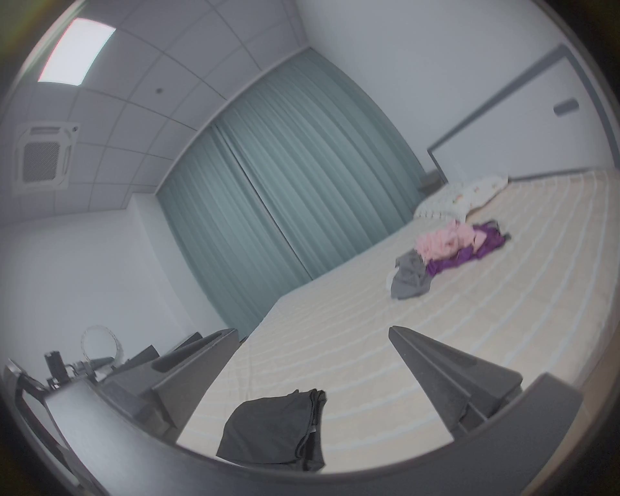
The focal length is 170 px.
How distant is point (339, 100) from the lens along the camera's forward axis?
1.452 meters

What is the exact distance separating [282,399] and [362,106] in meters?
2.319

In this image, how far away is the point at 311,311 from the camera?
0.907m

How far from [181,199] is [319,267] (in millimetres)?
2268

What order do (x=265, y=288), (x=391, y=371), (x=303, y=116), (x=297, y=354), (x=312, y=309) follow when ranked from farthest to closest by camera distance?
(x=265, y=288), (x=303, y=116), (x=312, y=309), (x=297, y=354), (x=391, y=371)

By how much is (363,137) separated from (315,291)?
5.224 feet

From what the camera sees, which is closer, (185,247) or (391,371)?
(391,371)

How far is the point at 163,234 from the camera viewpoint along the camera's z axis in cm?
209.1

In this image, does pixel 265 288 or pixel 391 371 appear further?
pixel 265 288

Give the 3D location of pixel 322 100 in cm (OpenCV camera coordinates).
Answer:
(14.2, -165.4, 148.5)

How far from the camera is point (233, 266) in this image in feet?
6.965

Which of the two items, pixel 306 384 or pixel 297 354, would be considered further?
pixel 297 354

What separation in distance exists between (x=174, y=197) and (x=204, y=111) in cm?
136.1

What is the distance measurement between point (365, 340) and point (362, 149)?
173.7 centimetres

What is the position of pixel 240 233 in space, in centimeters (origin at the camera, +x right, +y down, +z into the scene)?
(-86.4, -18.7, 199.9)

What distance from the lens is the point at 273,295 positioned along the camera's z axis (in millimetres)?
2077

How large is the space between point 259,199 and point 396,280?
1.718 meters

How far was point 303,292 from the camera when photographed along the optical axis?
1399mm

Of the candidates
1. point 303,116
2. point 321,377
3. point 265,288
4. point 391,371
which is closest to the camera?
point 391,371

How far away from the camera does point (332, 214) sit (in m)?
1.742

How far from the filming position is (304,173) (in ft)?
5.589

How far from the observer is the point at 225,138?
177.7 centimetres

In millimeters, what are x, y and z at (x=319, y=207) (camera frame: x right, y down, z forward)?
(108, -437, 1751)
